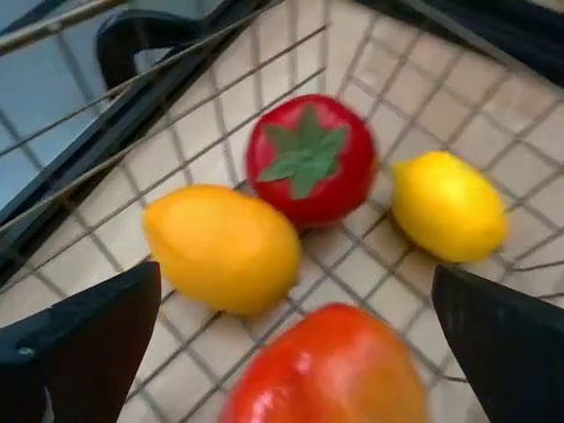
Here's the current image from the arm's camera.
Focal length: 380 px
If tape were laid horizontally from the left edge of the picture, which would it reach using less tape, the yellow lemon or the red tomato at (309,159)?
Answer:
The yellow lemon.
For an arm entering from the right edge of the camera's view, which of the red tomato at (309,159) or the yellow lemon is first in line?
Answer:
The red tomato.
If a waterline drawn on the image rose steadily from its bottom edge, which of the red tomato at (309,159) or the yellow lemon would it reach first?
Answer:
The yellow lemon.
